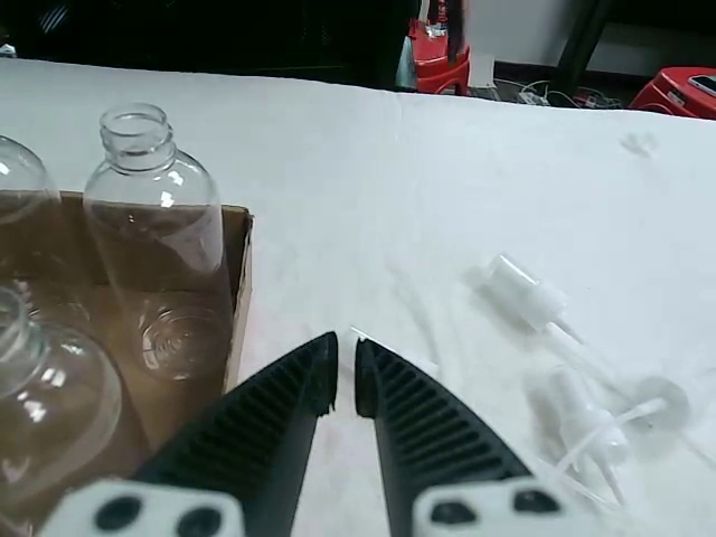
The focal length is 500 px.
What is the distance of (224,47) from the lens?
53.0 cm

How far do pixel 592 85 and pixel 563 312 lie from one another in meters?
1.989

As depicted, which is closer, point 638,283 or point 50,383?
point 50,383

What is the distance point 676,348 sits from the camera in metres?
0.257

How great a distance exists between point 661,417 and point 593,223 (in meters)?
0.142

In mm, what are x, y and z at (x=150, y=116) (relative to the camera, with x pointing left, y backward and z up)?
(62, -145, 43)

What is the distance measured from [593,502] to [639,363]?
8.2 cm

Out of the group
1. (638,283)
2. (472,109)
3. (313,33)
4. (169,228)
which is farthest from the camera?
(313,33)

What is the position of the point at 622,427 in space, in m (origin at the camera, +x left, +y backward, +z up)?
(-0.110, -0.219, -0.069)

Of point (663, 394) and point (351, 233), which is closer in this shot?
point (663, 394)

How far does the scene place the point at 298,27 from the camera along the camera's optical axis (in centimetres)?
52.4

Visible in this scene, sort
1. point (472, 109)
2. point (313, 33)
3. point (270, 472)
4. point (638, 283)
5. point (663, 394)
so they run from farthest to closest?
point (313, 33) > point (472, 109) > point (638, 283) > point (663, 394) > point (270, 472)

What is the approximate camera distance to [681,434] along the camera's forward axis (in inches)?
8.73

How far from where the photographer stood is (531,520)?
7.0cm

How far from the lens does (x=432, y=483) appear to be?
83 mm

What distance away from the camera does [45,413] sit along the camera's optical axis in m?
0.102

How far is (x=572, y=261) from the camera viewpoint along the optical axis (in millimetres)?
294

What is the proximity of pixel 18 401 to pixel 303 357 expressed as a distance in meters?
0.059

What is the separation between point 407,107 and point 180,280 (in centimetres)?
26.7

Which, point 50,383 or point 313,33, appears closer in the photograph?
point 50,383

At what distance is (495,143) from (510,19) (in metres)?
1.694

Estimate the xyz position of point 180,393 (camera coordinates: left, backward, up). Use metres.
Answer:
(0.076, -0.206, -0.051)

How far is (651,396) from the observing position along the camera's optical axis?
0.217 meters
